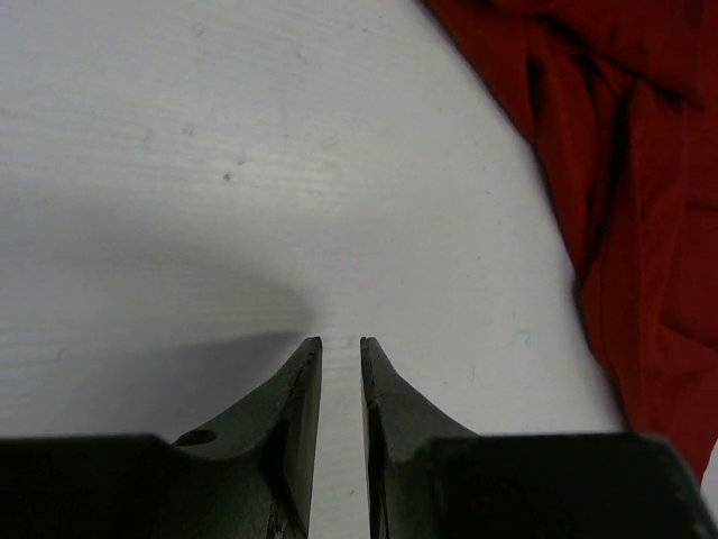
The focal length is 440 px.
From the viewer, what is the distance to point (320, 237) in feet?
0.533

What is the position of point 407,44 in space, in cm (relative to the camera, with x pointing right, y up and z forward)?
(1.6, 8.9, 17.0)

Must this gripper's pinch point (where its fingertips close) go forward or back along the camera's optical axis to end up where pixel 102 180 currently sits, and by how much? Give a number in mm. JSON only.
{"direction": "back", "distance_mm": 23}

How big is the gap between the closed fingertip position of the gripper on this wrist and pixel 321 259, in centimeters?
3.4

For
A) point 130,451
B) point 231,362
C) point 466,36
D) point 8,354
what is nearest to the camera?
point 130,451

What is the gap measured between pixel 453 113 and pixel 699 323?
27.2 cm

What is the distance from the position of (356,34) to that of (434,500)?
16.2 centimetres

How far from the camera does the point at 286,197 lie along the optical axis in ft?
0.504

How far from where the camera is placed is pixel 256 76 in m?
0.143

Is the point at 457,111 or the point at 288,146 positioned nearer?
the point at 288,146

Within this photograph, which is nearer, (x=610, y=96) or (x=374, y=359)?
(x=374, y=359)

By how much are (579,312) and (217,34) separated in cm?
22.6

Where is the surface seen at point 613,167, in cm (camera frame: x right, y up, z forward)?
(13.2, 5.6, 23.1)

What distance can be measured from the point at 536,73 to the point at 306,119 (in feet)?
0.382

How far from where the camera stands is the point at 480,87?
0.191 meters

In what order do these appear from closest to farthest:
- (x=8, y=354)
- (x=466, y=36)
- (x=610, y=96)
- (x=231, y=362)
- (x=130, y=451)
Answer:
(x=130, y=451) → (x=8, y=354) → (x=231, y=362) → (x=466, y=36) → (x=610, y=96)

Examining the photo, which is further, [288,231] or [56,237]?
[288,231]

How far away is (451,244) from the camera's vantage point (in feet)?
0.639

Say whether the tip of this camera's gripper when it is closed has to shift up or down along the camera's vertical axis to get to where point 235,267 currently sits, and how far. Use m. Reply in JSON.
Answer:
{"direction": "up", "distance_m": 0.026}

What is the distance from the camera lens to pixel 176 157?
0.134 metres

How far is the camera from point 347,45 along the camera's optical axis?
15.7cm

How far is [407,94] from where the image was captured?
0.567 ft

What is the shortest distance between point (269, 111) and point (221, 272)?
5.6cm

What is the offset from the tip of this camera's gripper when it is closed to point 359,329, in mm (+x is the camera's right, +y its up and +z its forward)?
(5, 2, 28)

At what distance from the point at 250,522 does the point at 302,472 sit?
4.4cm

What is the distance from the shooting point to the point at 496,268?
0.211 m

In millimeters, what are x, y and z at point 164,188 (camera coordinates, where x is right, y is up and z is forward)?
(-62, 26, 134)
